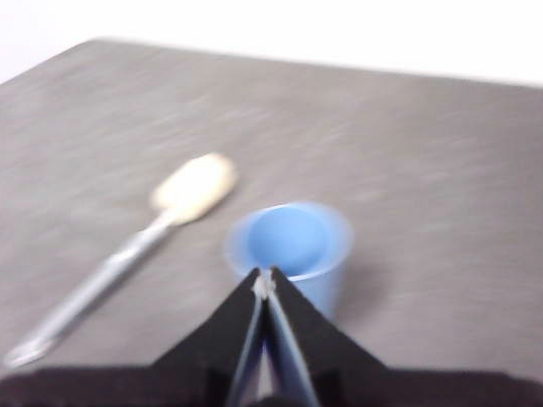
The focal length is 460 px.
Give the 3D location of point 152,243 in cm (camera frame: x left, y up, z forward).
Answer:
(12.7, -4.2, 49.1)

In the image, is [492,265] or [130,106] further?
[130,106]

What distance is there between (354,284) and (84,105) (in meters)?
0.558

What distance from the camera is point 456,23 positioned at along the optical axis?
2.255 feet

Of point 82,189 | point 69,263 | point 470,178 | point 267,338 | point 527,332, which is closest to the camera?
point 267,338

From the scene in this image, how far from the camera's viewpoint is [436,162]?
55.7 centimetres

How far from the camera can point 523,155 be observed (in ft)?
1.805

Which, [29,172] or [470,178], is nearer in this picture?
[470,178]

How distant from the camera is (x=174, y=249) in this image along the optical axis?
491mm

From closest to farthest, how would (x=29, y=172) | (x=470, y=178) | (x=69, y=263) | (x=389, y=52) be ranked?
(x=69, y=263)
(x=470, y=178)
(x=29, y=172)
(x=389, y=52)

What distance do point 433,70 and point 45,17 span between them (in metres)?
0.816

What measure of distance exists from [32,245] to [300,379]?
1.675 feet

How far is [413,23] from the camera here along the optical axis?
0.713 meters

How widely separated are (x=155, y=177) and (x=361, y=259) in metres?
0.290

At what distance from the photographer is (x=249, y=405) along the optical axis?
0.087 meters

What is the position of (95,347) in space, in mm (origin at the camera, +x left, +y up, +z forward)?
(155, -127, 408)

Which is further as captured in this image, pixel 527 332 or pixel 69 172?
pixel 69 172

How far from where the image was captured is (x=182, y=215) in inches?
20.27

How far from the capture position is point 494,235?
46.1cm

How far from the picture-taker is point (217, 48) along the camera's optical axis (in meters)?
0.888

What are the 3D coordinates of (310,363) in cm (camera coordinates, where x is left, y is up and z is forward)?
(-0.7, -2.8, 8.1)

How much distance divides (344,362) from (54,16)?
1109mm

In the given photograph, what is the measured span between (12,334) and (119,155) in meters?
0.283
